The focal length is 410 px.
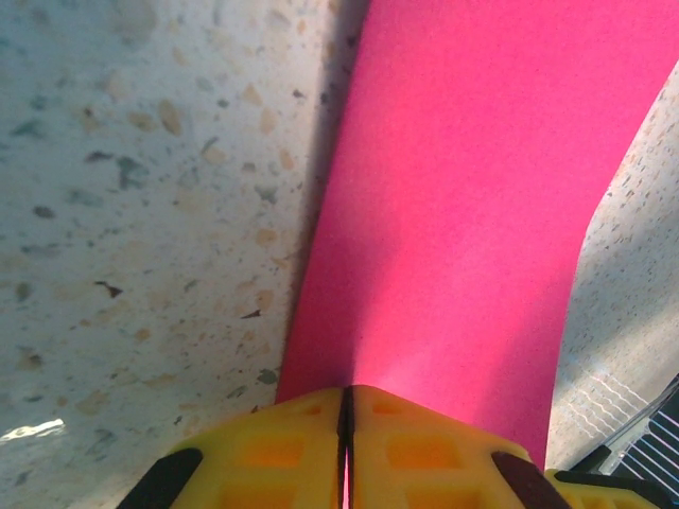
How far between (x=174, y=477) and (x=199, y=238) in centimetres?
3.3

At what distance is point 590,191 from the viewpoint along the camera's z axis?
0.108 m

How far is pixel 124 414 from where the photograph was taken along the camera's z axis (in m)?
0.062

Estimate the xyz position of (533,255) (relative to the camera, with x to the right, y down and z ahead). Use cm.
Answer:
(5.1, 0.0, 10.9)

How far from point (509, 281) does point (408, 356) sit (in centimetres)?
3.5

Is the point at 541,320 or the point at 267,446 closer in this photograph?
the point at 267,446

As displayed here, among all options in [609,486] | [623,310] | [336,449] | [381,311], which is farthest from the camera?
[623,310]

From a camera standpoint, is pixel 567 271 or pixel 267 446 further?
pixel 567 271

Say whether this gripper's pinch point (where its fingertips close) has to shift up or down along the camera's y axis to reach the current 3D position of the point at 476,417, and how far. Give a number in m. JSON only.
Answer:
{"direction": "down", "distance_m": 0.021}

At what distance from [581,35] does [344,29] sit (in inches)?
2.09

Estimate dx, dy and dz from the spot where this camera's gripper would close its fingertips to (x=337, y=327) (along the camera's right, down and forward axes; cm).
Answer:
(-0.2, -2.0, -1.4)

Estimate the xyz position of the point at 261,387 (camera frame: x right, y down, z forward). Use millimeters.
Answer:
(-14, 25, 76)

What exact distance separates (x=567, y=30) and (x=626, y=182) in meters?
0.067

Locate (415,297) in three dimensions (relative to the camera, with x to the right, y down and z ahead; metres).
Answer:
(0.016, 0.009, 0.089)

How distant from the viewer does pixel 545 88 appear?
0.256ft

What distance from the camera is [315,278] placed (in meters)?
0.069

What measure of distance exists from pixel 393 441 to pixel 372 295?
26 mm

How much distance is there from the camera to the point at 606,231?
0.427ft

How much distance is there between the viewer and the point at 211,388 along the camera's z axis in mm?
69

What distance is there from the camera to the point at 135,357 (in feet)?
0.189

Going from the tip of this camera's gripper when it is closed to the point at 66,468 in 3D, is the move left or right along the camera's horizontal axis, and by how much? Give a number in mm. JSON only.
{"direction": "left", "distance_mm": 42}

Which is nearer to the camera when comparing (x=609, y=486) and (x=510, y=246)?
(x=510, y=246)

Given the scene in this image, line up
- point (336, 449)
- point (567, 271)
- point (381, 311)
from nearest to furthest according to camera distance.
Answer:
point (336, 449)
point (381, 311)
point (567, 271)

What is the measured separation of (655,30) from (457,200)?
0.058 metres

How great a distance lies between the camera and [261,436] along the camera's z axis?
0.069 m

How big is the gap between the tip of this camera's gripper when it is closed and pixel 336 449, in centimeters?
2.9

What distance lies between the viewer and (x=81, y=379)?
0.054m
